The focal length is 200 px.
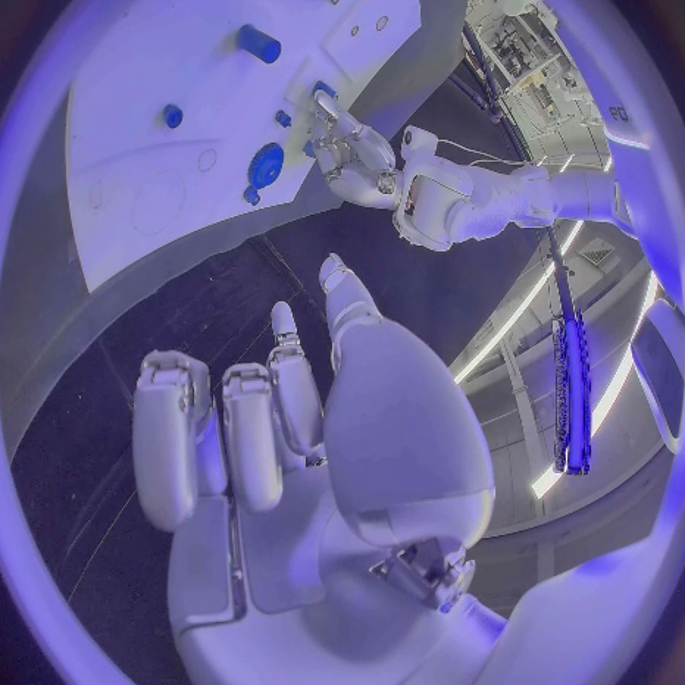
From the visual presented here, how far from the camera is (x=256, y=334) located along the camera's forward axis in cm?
77.1

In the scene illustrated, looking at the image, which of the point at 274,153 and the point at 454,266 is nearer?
the point at 274,153

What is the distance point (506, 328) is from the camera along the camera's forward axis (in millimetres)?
1862

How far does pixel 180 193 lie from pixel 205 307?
59.1 cm

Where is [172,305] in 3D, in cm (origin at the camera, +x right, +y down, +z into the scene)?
(-60.3, -11.0, 54.8)

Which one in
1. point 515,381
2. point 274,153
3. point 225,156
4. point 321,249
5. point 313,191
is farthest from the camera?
point 515,381

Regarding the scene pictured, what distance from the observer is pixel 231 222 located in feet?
0.90

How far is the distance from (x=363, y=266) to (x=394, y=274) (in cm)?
18.0

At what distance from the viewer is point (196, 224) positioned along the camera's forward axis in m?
0.20

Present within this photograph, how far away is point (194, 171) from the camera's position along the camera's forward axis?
143mm

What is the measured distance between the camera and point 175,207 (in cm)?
15.2

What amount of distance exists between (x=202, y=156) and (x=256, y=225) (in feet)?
0.72

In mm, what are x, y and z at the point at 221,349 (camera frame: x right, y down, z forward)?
(-462, 19, 674)

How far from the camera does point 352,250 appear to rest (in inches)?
39.23

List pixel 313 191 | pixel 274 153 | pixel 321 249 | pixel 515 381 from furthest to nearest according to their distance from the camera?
1. pixel 515 381
2. pixel 321 249
3. pixel 313 191
4. pixel 274 153

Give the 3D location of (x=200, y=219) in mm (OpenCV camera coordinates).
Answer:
(-185, -130, 202)

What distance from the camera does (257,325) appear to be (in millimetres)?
777

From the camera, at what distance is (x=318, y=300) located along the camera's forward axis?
3.100 feet

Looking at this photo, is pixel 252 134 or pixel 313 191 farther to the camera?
pixel 313 191

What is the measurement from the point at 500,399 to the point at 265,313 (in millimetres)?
2943

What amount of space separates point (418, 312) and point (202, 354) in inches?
43.37

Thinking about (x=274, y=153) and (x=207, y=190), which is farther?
(x=274, y=153)

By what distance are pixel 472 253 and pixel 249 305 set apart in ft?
4.03
